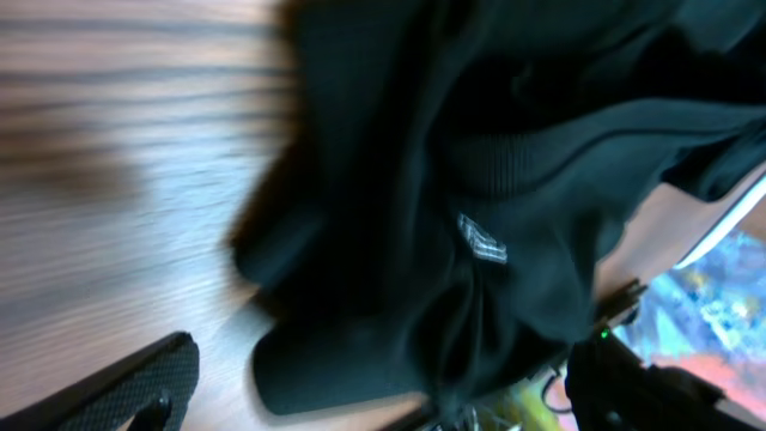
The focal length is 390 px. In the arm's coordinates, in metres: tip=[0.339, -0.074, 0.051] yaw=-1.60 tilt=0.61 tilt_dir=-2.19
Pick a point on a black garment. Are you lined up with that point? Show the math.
Black garment: at (498, 145)
Spot straight below the gripper: (302, 222)
Error right in the picture: about 0.046 m
Error up in the picture: about 0.033 m
Picture right, in the arm's axes = (cos(yaw), sin(yaw)) = (cos(-1.60), sin(-1.60)) = (-0.029, -1.000)
Picture up, in the arm's axes = (-sin(yaw), cos(yaw)) = (1.000, -0.029)
Move = error right * picture right + error up * picture up = 0.046 * (-0.029, -1.000) + 0.033 * (1.000, -0.029) = (0.032, -0.047) m
Goal = tip + move = (0.339, -0.074) + (0.032, -0.047) = (0.371, -0.121) m
Distance to move = sqrt(0.032^2 + (-0.047)^2) = 0.057 m
Lined up (within 0.02 m)? 0.057 >= 0.02, so no
